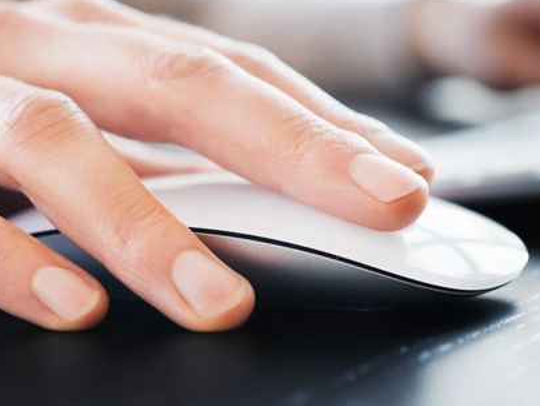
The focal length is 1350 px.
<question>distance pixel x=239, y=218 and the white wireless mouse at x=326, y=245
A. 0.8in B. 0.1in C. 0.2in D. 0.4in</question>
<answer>A</answer>
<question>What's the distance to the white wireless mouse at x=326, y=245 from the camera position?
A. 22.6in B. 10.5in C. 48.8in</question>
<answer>B</answer>
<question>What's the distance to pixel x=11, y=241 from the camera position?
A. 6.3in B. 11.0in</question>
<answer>B</answer>
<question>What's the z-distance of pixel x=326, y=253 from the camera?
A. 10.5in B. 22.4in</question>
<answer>A</answer>
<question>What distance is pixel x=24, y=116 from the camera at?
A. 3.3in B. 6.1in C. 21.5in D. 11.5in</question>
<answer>D</answer>
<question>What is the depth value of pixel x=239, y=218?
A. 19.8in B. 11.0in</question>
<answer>B</answer>
